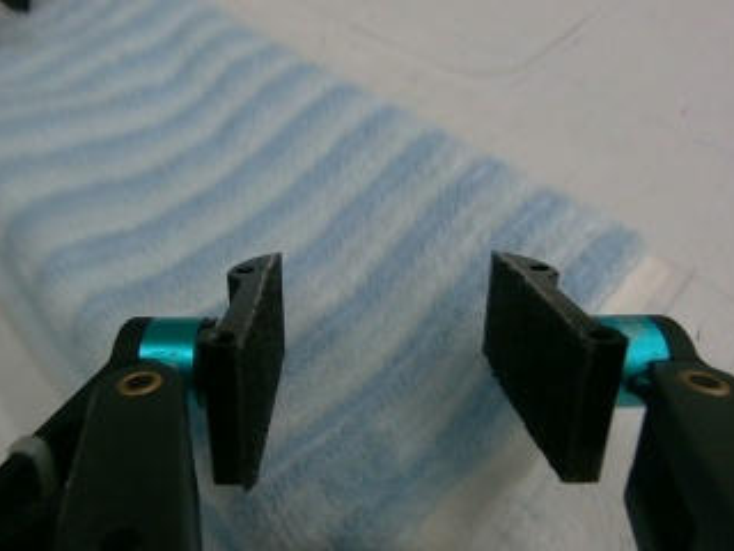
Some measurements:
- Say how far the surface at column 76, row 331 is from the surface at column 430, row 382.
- 9.3 centimeters
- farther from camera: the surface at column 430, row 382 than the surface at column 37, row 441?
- yes
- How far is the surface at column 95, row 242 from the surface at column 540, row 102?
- 16.6 centimeters
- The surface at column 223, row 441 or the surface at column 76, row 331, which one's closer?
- the surface at column 223, row 441
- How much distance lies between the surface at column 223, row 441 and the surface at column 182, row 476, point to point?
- 2.2 centimeters
